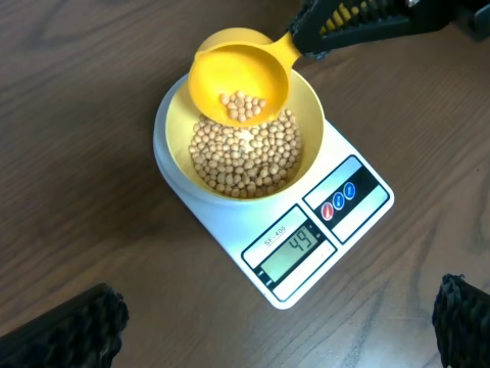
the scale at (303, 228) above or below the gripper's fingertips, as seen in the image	Above.
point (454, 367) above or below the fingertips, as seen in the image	Below.
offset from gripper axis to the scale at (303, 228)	Right by 2 cm, down by 9 cm.
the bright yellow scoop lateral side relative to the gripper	Left.
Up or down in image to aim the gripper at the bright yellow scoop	Up.
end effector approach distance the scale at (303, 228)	18 cm.
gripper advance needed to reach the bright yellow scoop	15 cm.
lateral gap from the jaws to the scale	Right by 2 cm.
